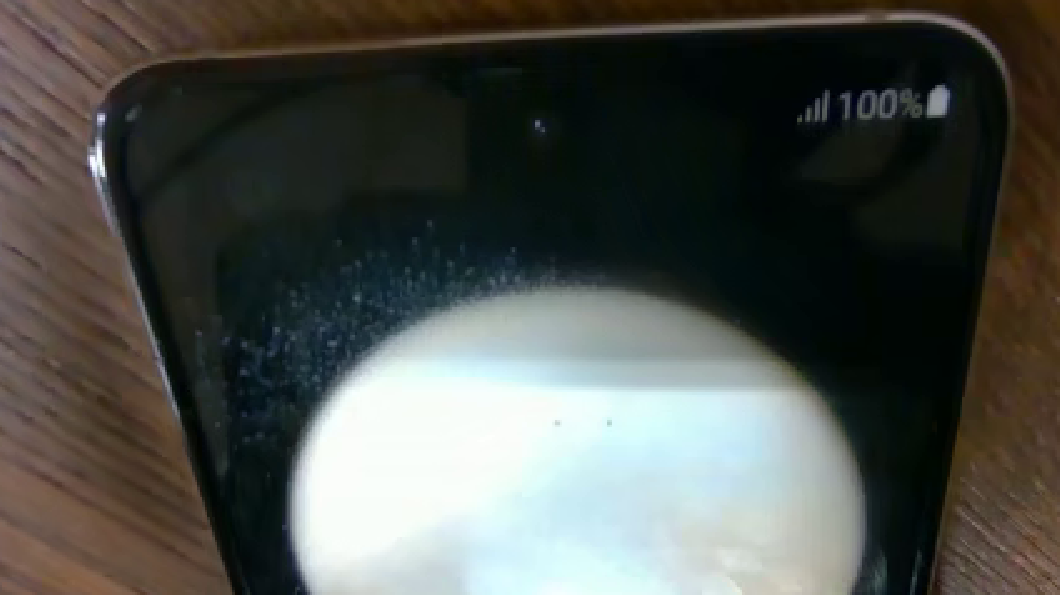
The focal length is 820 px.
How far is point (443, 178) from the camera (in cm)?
7.0
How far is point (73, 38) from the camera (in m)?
0.070
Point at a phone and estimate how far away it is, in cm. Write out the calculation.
Pixel: (556, 441)
Edges: (183, 423), (956, 423)
Size in pixels = 956 - 183 = 773 px
True size ≈ 7.6 cm
Depth = focal length × true size / size in pixels = 820 × 7.6 / 773 = 8.1 cm
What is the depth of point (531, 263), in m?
0.072
